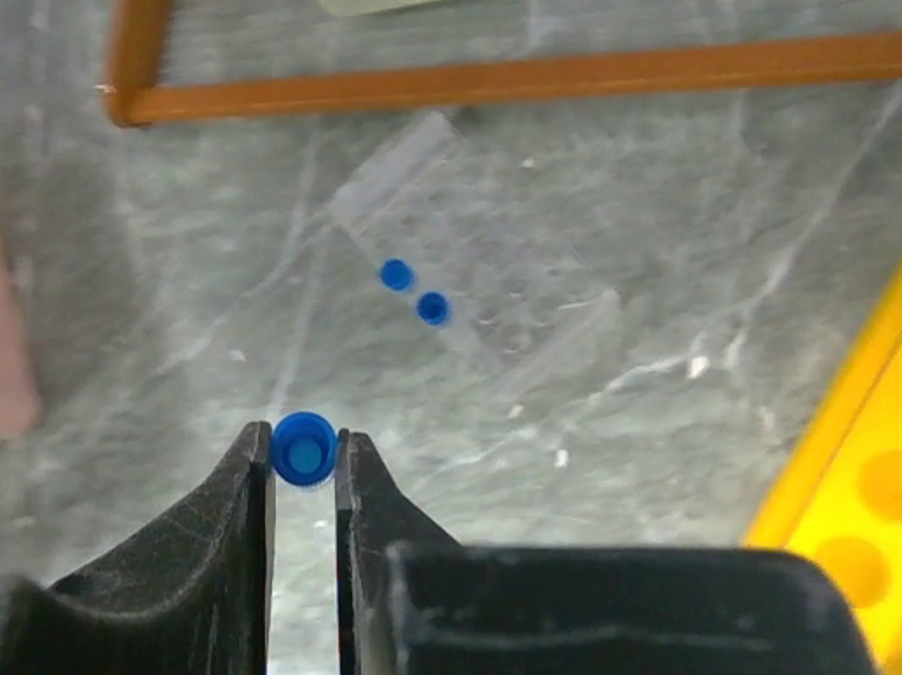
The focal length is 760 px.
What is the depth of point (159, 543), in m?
0.088
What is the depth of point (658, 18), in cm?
38.5
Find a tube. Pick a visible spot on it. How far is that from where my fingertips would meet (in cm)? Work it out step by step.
Where the fingertips would meet: pixel (312, 449), depth ≈ 14.9 cm
Tube: pixel (304, 445), depth ≈ 13.8 cm
Forward = object depth − fingertip depth = 13.8 − 14.9 = -1.1 cm
Right of the fingertips ≈ -0.1 cm
Down from the fingertips ≈ -0.2 cm
Total distance = √(forward² + right² + down²) = √((-1.1)² + (-0.1)² + (-0.2)²) = 1.1 cm
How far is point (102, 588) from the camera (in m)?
0.074
